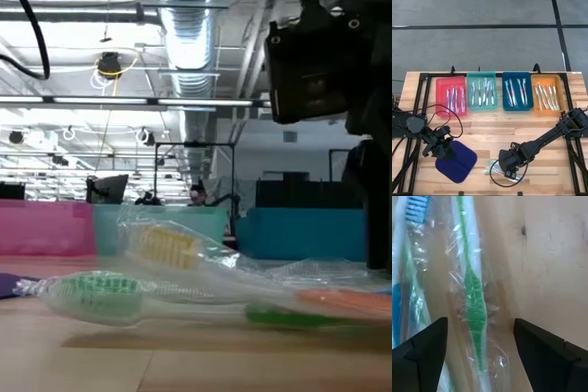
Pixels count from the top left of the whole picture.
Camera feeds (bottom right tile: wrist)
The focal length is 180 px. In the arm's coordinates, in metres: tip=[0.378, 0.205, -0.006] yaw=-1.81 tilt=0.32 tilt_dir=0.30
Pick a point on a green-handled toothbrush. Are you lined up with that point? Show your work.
Green-handled toothbrush: at (473, 299)
Going straight down, the gripper lands at: (482, 324)
Gap right in the image ≈ -0.006 m
Gap up in the image ≈ 0.016 m
Image right, in the arm's axes = (cos(yaw), sin(yaw)) = (cos(-1.81), sin(-1.81)) = (-0.237, -0.972)
Image up, in the arm's axes = (-sin(yaw), cos(yaw)) = (0.972, -0.237)
Move = gap right × image right + gap up × image up = -0.006 × (-0.237, -0.972) + 0.016 × (0.972, -0.237) = (0.017, 0.002) m
Goal = tip + move = (0.378, 0.205) + (0.017, 0.002) = (0.395, 0.207) m
Length of the move = √(0.017² + 0.002²) = 0.017 m
Lined up (within 0.02 m)? 0.017 < 0.02, so yes
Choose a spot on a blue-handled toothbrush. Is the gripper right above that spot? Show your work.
Blue-handled toothbrush: at (397, 313)
Going straight down, the gripper lands at: (482, 324)
Gap right in the image ≈ -0.054 m
Gap up in the image ≈ 0.006 m
Image right, in the arm's axes = (cos(yaw), sin(yaw)) = (cos(-1.81), sin(-1.81)) = (-0.237, -0.972)
Image up, in the arm's axes = (-sin(yaw), cos(yaw)) = (0.972, -0.237)
Move = gap right × image right + gap up × image up = -0.054 × (-0.237, -0.972) + 0.006 × (0.972, -0.237) = (0.019, 0.051) m
Goal = tip + move = (0.378, 0.205) + (0.019, 0.051) = (0.397, 0.256) m
Length of the move = √(0.019² + 0.051²) = 0.054 m
Lined up (within 0.02 m)? 0.054 ≥ 0.02, so no
